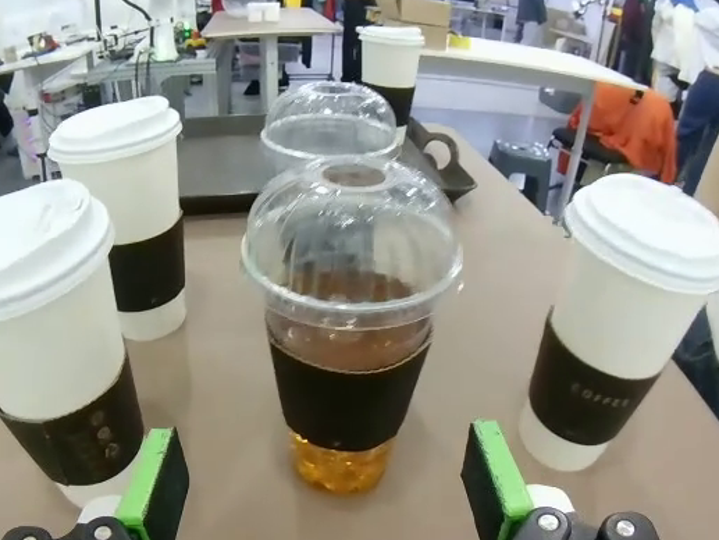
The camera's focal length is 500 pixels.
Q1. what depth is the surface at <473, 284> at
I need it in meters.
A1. The depth is 0.448 m.

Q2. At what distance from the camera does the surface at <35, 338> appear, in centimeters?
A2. About 15.5 cm.

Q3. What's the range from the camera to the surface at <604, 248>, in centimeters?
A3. Maybe 20.5 cm.

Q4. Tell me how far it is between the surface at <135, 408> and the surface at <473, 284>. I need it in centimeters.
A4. It's about 31.1 cm.

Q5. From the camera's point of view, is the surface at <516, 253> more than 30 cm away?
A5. Yes

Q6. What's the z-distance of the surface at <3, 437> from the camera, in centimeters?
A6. The depth is 26.2 cm.

